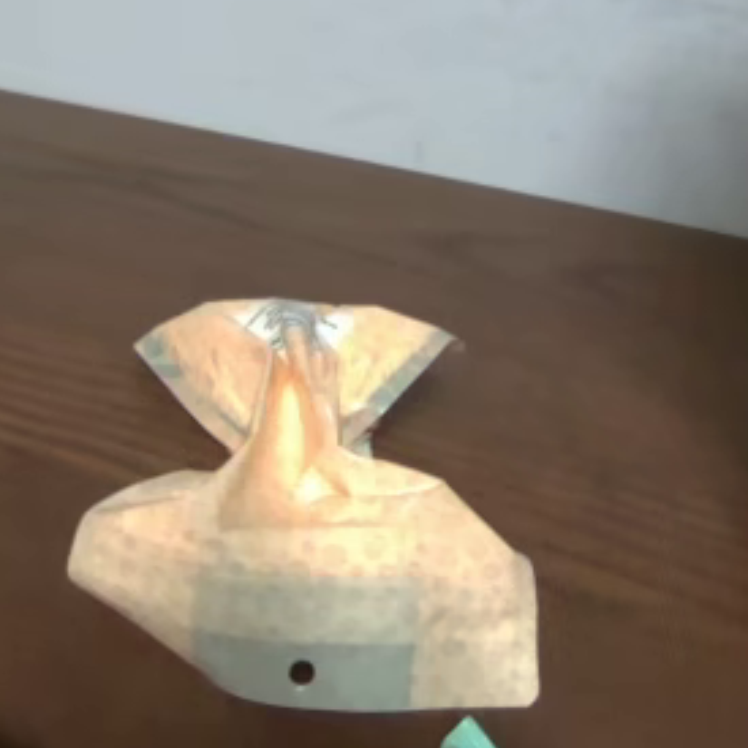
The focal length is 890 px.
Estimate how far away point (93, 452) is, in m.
0.35
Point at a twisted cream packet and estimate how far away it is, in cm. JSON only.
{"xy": [306, 567], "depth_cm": 26.2}
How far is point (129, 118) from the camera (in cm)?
64.1
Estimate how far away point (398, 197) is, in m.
0.58
